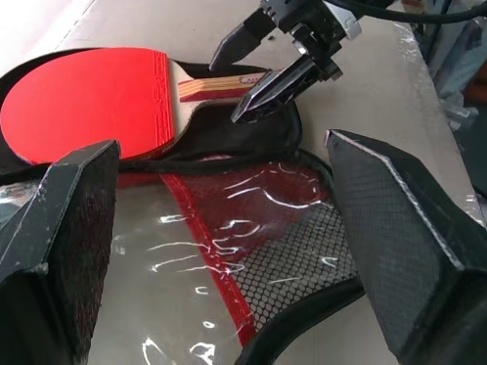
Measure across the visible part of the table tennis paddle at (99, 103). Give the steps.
Real span ≈ 19.3 cm
Edges: (1, 108), (238, 98)
Apparent span = √((238 − 1)² + (108 − 98)²) = 237 px
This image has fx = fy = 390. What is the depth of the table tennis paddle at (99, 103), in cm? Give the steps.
Depth = focal length × real span ÷ apparent span = 390 × 19.3 ÷ 237 = 31.8 cm
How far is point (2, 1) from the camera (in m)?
0.461
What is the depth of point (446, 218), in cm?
6.1
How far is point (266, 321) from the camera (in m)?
0.210
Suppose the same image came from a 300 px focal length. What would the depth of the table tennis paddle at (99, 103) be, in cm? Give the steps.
Depth = focal length × real span ÷ apparent span = 300 × 19.3 ÷ 237 = 24.4 cm
